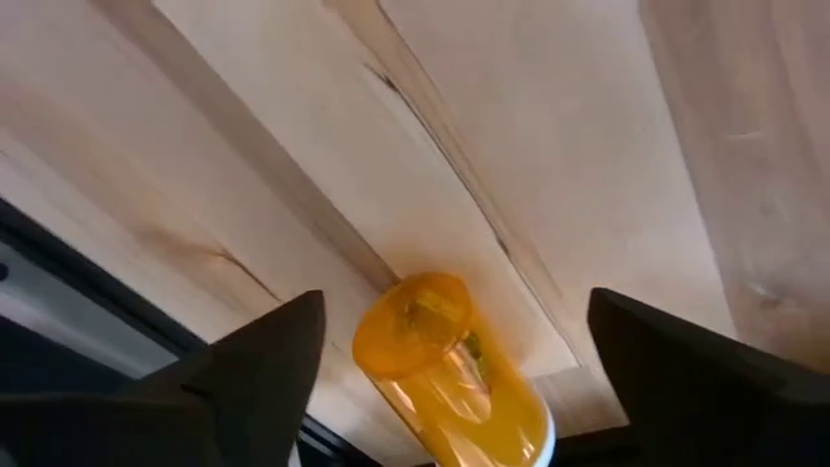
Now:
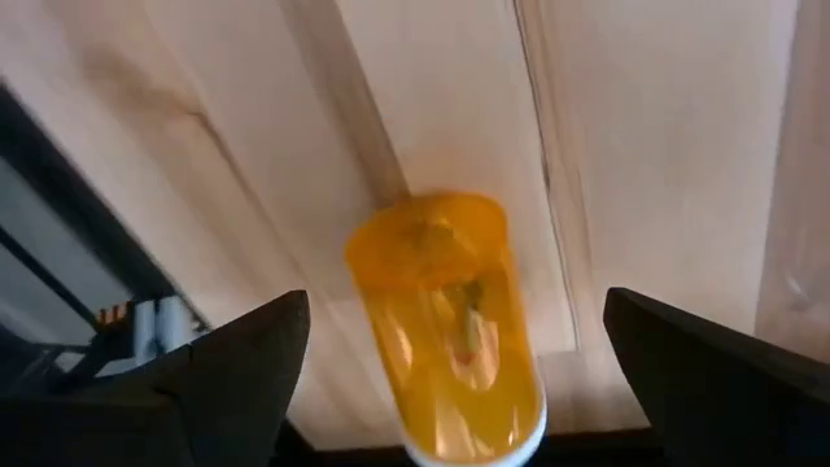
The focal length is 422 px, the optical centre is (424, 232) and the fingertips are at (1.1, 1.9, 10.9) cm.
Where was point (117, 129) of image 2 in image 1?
[172, 274]
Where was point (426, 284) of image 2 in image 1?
[419, 361]
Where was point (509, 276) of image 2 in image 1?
[484, 333]
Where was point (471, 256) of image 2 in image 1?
[453, 323]
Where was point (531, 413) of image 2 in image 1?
[536, 428]
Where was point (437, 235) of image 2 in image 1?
[424, 313]
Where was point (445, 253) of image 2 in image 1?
[433, 327]
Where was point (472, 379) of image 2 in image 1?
[473, 414]
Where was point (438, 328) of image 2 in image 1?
[432, 385]
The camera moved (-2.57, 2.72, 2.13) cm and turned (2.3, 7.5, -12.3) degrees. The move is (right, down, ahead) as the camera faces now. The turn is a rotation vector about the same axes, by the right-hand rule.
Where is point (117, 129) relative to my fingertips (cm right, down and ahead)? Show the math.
Same point in image 1: (172, 274)
Lens distortion: small
Corrected for the turn = (172, 274) rotated by (-2.3, -7.5, 12.3) degrees = (84, 229)
Shift in y = 229 - 129 = 100 px
Pixels from centre = 229 - 232 = -3 px
Depth = (focal length * move down - pixels from centre * move ahead) / shift = (422 * 2.72 - (-3) * 2.13) / 100 = (1147.84 - (-6.39)) / 100 = 1154.23 / 100 = 11.5 cm
Right of the camera ~ -8.5 cm
Down from the camera ~ -2.9 cm
Offset = (right, down, depth) - fingertips = (-8.5, -2.9, 11.5) - (1.1, 1.9, 10.9) = (-9.6, -4.8, 0.6) cm
Would closing now pinch that exact spot? no
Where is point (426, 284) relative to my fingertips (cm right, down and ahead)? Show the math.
Same point in image 1: (419, 361)
Lens distortion: small
Corrected for the turn = (419, 361) rotated by (-2.3, -7.5, 12.3) degrees = (333, 372)
Shift in x = 333 - 426 = -93 px
Pixels from centre = 333 - 424 = -91 px
Depth = (focal length * move right - pixels from centre * move ahead) / shift = (422 * (-2.57) - (-91) * 2.13) / (-93) = (-1084.54 - (-193.83)) / (-93) = -890.71 / (-93) = 9.6 cm
Right of the camera = (x - centre x) * depth / focal length = (426 - 424) * 9.6 / 422 = 0.0 cm
Down from the camera = (y - centre y) * depth / focal length = (284 - 232) * 9.6 / 422 = 1.2 cm
Offset = (right, down, depth) - fingertips = (0.0, 1.2, 9.6) - (1.1, 1.9, 10.9) = (-1.1, -0.7, -1.3) cm
Would closing now pinch that exact spot? maybe
